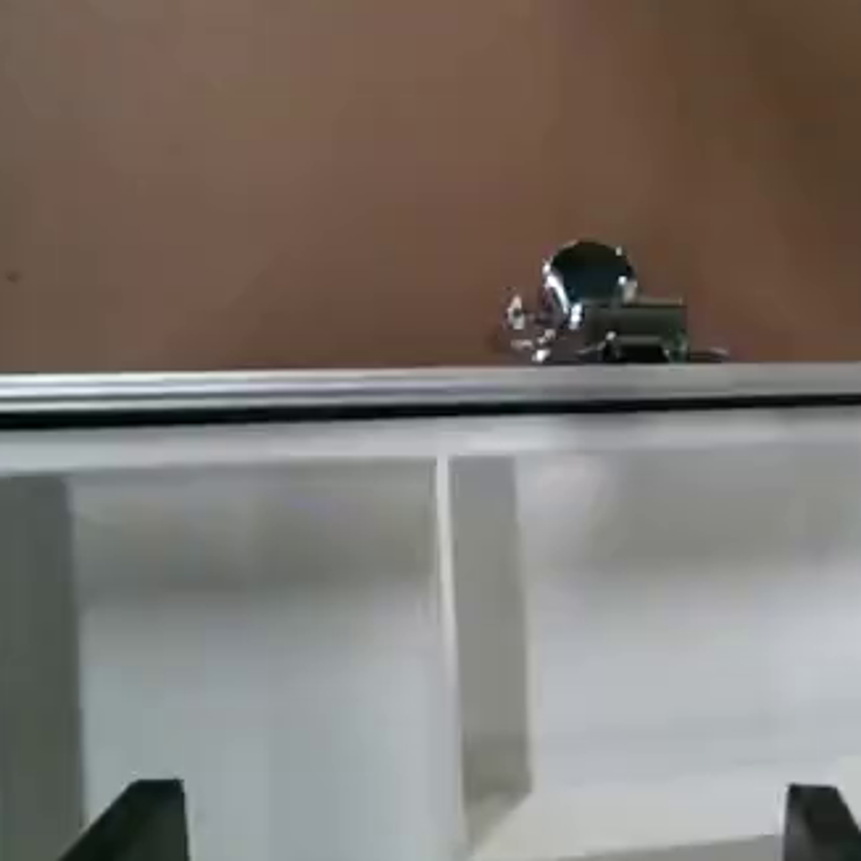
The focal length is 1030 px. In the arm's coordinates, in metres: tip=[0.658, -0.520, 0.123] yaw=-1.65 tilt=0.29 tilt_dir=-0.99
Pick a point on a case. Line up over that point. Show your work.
Case: pixel (485, 651)
Spot straight below the gripper: (458, 745)
Gap right in the picture ≈ 0.006 m
Gap up in the picture ≈ 0.018 m
Picture right, in the arm's axes = (cos(yaw), sin(yaw)) = (cos(-1.65), sin(-1.65)) = (-0.079, -0.997)
Picture up, in the arm's axes = (-sin(yaw), cos(yaw)) = (0.997, -0.079)
Move = gap right × picture right + gap up × picture up = 0.006 × (-0.079, -0.997) + 0.018 × (0.997, -0.079) = (0.017, -0.007) m
Goal = tip + move = (0.658, -0.520) + (0.017, -0.007) = (0.675, -0.527) m
Distance to move = √(0.017² + (-0.007)²) = 0.018 m
Lined up to begin with (within 0.02 m)? 0.018 < 0.02, so yes
